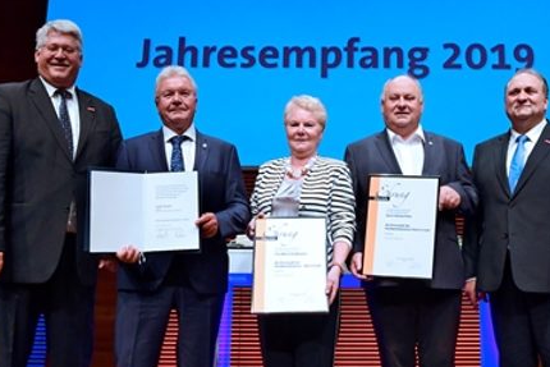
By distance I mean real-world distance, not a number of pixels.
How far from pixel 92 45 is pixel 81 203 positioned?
2.06 meters

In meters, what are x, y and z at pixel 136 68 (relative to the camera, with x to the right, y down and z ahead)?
(-0.80, -0.67, 4.40)

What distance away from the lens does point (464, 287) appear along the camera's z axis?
283cm

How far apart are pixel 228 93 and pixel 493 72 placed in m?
1.54

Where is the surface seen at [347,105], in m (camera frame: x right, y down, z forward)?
(0.42, -0.45, 4.27)

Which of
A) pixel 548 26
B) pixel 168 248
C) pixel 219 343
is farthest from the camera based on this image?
pixel 548 26

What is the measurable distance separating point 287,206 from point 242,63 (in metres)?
1.90

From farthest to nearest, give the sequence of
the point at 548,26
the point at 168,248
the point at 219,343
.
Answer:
the point at 548,26, the point at 219,343, the point at 168,248

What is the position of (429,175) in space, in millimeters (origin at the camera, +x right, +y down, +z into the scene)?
(577, -29, 2734)

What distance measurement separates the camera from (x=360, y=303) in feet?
18.7

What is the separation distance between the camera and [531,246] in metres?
2.66

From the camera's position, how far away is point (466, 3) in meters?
4.37

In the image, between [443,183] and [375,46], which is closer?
[443,183]

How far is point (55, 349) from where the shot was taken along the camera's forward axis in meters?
2.74

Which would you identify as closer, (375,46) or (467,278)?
(467,278)

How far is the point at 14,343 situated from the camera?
267cm

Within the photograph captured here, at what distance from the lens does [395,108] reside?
2.84 metres

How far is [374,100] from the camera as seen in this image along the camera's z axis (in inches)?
168

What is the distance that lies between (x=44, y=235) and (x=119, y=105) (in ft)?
5.85

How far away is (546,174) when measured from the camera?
271 cm

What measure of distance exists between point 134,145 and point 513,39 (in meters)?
2.50

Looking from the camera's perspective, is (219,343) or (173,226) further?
(219,343)

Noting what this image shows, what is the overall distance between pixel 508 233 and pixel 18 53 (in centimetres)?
456
